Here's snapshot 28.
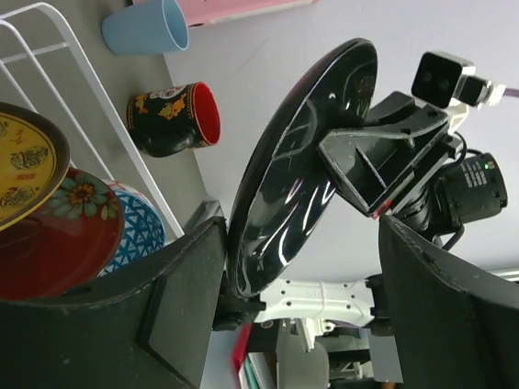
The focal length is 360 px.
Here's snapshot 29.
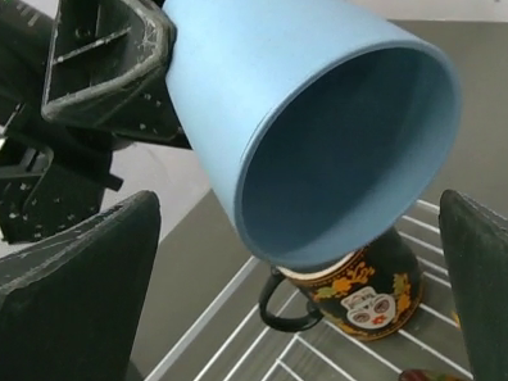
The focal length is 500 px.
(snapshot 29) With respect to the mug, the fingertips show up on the left side of the frame.
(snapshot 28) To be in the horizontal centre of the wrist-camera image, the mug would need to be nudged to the right.
